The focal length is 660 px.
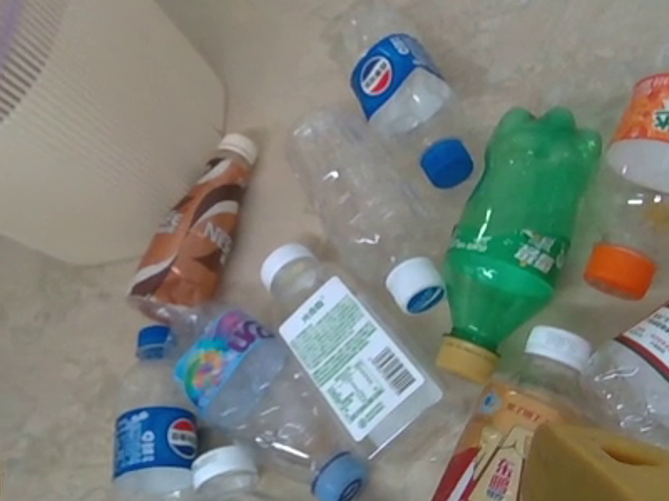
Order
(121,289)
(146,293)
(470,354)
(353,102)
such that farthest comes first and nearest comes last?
1. (121,289)
2. (353,102)
3. (146,293)
4. (470,354)

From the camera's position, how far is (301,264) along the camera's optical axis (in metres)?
0.452

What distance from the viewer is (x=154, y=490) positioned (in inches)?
16.26

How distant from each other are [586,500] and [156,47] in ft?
1.631

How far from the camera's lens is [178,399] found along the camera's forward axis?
1.473ft

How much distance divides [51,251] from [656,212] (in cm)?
47.2

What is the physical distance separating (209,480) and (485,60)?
349mm

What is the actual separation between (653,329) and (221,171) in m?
0.330

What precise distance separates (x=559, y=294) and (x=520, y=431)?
10.6 centimetres

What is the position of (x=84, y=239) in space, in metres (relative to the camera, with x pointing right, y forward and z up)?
(-0.210, 0.532, 0.009)

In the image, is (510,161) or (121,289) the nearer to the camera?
(510,161)

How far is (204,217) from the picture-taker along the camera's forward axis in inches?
19.54

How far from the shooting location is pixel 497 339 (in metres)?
0.371

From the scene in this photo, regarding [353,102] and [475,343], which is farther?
[353,102]

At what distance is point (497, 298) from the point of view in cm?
36.7

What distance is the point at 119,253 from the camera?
1.845ft

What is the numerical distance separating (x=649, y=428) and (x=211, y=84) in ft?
1.454

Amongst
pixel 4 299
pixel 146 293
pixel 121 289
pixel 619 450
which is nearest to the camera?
pixel 619 450

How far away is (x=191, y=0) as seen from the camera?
2.342 ft

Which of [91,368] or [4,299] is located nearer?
[91,368]

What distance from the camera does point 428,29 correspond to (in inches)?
20.88

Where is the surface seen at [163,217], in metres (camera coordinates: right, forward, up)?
(-0.142, 0.533, 0.027)

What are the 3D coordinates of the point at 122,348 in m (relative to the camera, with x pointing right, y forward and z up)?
(-0.179, 0.545, -0.083)
